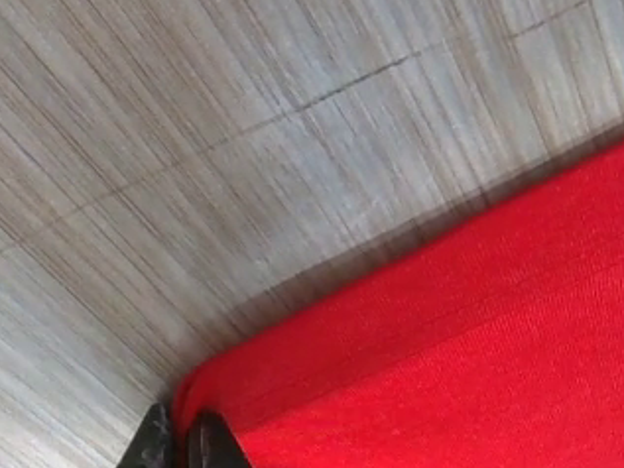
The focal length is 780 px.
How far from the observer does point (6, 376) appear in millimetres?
131

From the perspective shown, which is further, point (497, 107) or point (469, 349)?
point (469, 349)

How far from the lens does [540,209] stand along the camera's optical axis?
133 millimetres

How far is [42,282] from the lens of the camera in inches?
4.77

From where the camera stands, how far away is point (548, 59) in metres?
0.119

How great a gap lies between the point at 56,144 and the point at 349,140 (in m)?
0.043

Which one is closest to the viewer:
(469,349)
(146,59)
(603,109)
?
(146,59)

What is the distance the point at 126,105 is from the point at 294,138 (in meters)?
0.025

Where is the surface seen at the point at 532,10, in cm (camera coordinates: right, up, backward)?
(2.9, 3.0, -11.4)

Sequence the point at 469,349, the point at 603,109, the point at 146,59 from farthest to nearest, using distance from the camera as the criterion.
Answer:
the point at 469,349 > the point at 603,109 > the point at 146,59

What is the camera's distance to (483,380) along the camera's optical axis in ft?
0.511

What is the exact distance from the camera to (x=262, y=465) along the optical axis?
157 millimetres

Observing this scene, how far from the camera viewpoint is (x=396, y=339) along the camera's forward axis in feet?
0.468

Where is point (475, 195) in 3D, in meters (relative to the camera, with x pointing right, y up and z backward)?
(0.026, 0.006, -0.130)

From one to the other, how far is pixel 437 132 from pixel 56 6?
0.058 meters

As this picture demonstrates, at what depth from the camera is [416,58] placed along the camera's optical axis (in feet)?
0.374

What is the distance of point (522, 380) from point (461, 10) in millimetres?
79

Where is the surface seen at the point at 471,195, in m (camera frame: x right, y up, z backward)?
(0.025, 0.006, -0.130)

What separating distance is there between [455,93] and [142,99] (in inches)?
1.78

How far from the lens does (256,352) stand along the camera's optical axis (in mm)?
139

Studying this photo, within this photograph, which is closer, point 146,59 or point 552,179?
point 146,59

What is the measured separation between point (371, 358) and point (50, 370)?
5.9 cm
